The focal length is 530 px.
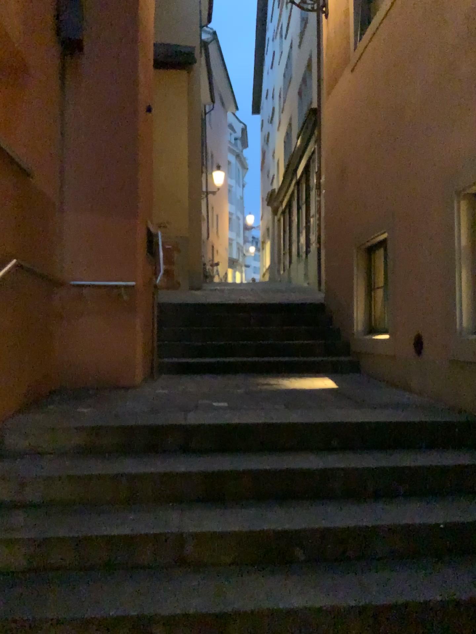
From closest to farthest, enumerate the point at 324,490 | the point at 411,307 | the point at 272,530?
the point at 272,530 → the point at 324,490 → the point at 411,307

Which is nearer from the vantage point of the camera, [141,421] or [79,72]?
[141,421]

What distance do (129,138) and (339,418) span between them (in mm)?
2827

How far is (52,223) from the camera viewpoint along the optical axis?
412 cm

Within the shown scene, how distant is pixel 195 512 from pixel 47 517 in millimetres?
646

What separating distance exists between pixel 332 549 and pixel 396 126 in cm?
336

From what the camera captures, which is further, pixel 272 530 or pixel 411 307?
pixel 411 307

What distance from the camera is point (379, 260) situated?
15.4 ft

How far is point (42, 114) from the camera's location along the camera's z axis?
153 inches

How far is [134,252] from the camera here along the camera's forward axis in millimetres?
4316

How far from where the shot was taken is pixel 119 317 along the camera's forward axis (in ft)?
14.0

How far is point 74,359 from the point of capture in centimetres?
419

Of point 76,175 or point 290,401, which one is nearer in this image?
point 290,401

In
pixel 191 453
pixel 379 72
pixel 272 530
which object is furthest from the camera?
pixel 379 72

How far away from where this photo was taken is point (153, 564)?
7.11 feet

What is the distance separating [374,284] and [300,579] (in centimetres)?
319

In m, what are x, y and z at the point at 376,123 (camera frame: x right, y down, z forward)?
(1.26, -1.68, 4.76)

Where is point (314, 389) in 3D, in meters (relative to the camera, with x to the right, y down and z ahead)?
(0.60, 0.60, 4.05)

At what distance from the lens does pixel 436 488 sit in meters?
2.65

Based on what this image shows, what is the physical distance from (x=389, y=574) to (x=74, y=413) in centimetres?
180

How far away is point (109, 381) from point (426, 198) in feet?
9.02

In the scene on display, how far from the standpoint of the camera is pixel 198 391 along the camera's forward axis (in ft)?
12.6

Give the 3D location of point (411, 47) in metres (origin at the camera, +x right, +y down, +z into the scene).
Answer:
(1.32, -2.00, 4.02)
